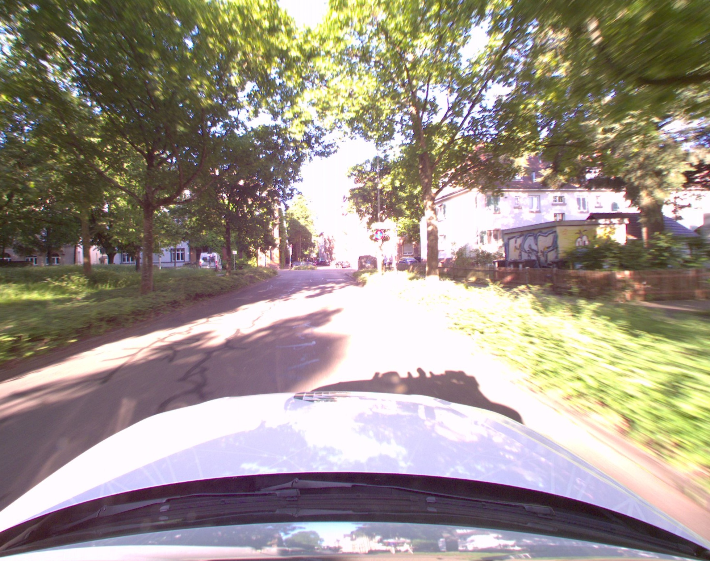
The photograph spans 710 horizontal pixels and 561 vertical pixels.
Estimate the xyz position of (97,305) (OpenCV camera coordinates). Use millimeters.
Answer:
(-6238, 606, 7868)

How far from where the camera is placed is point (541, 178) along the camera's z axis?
19083 mm

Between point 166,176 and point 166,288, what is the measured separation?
13.6ft

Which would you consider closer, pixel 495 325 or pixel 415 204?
pixel 495 325

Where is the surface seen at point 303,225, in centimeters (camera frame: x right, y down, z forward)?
(-1206, -1238, 7720)

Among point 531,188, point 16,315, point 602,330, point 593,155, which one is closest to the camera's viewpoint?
point 602,330

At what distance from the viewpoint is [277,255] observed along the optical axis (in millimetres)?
57989

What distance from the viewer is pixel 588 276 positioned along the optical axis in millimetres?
11060

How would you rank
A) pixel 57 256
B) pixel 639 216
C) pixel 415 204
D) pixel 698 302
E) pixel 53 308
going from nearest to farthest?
pixel 53 308, pixel 698 302, pixel 639 216, pixel 415 204, pixel 57 256

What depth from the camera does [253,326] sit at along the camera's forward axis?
8.33 meters

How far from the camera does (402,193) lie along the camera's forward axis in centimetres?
2279

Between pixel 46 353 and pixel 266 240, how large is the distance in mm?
26628

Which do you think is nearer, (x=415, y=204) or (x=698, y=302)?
(x=698, y=302)

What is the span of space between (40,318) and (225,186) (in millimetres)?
16402

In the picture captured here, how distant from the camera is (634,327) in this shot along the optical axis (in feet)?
15.8

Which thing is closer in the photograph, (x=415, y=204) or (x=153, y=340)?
(x=153, y=340)

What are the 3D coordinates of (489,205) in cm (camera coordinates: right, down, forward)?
(1066, -614, 2962)

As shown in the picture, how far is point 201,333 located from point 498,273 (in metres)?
13.0

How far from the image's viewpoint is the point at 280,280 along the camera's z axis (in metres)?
27.6

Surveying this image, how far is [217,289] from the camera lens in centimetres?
1529

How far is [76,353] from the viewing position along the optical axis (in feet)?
19.8

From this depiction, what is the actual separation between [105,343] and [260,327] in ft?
10.6

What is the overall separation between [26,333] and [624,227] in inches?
973
